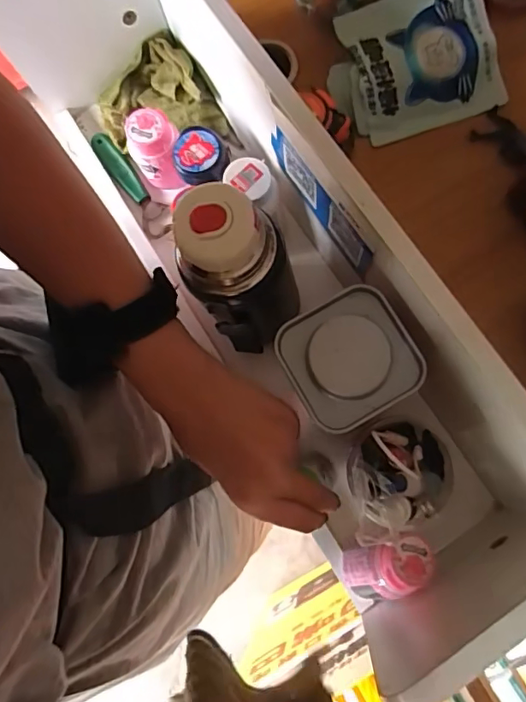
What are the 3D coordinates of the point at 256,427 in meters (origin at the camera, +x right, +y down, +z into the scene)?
(-0.003, 0.047, 0.320)

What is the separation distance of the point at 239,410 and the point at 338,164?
0.172m

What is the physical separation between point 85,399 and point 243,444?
0.109m

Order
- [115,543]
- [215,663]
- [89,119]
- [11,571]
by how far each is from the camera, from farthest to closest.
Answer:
[89,119], [115,543], [215,663], [11,571]

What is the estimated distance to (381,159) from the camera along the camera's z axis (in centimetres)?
48.7

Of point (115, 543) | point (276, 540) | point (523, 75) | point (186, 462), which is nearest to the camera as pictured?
point (115, 543)

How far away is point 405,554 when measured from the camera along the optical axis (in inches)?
14.28

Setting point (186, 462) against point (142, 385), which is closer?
point (142, 385)

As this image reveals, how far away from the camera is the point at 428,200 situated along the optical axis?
470 mm

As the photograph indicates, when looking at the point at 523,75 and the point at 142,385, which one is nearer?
the point at 142,385

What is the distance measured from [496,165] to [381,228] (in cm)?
22.1

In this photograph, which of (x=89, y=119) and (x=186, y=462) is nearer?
(x=186, y=462)

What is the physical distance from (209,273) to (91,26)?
324mm

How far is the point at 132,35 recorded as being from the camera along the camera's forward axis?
1.655 feet

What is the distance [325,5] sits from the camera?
1.572 ft

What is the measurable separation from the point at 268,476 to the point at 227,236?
14.9cm

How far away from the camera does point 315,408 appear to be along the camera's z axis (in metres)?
0.351

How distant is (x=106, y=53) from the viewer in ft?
1.671

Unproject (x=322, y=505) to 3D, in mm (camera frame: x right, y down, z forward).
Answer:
(40, 100, 334)

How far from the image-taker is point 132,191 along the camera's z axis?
1.753 ft

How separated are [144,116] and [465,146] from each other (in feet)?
0.985

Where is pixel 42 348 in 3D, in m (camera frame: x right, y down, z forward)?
(-0.148, -0.002, 0.359)

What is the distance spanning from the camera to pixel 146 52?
1.720ft
